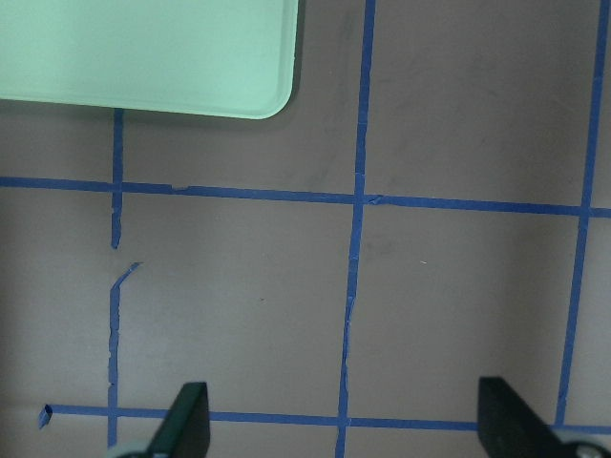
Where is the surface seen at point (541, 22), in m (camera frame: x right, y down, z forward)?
(0.236, -0.209, 0.442)

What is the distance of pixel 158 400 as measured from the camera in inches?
18.46

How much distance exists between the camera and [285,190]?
452 millimetres

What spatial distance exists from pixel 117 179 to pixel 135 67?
0.112 metres

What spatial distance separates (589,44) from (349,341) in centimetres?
38.9

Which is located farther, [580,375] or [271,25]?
[580,375]

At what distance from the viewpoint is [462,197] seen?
45.7cm

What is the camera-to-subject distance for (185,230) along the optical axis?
1.486 ft

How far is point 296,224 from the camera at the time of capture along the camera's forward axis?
455mm

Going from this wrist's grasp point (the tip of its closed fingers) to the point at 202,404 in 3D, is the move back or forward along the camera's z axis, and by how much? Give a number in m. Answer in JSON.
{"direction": "back", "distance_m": 0.022}

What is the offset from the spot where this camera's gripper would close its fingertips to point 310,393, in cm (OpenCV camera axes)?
(-0.8, 11.6, 31.2)

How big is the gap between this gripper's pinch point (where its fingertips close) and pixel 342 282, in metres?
0.303

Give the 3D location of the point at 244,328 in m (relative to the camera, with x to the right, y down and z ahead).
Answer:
(-0.065, 0.103, 0.464)

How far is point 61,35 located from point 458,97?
1.300ft

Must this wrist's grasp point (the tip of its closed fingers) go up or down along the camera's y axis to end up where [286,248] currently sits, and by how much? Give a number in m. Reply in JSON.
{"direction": "up", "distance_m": 0.039}

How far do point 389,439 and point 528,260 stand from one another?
0.798 feet

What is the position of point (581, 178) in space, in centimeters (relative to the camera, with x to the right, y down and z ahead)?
(28.6, -5.4, 45.9)

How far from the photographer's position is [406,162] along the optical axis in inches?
17.81

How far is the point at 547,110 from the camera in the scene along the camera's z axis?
451 mm

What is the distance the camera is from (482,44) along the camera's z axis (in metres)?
0.443

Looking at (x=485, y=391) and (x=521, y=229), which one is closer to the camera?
(x=485, y=391)

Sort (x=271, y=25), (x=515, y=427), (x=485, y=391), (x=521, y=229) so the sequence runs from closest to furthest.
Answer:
1. (x=515, y=427)
2. (x=485, y=391)
3. (x=271, y=25)
4. (x=521, y=229)

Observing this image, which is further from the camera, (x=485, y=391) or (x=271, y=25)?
(x=271, y=25)

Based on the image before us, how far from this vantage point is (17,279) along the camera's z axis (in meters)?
0.453

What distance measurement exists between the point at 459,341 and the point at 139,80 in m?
0.423

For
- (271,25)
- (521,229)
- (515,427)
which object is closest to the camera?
(515,427)

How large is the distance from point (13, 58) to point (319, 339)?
413mm
